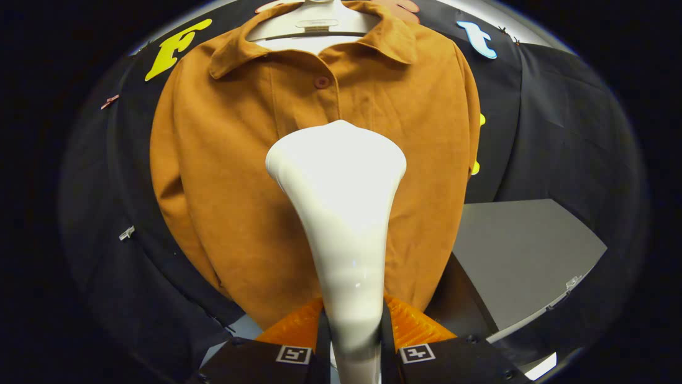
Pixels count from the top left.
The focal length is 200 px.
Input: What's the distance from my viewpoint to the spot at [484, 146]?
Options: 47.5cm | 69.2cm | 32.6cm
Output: 69.2cm
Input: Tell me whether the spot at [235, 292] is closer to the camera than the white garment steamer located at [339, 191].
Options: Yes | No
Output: No
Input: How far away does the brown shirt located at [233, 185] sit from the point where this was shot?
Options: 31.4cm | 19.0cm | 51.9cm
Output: 19.0cm
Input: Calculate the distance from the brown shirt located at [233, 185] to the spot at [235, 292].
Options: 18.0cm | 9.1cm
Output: 18.0cm
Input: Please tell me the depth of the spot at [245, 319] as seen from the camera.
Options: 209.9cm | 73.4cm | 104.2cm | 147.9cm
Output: 104.2cm
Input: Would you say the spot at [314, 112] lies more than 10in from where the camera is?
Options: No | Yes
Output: No
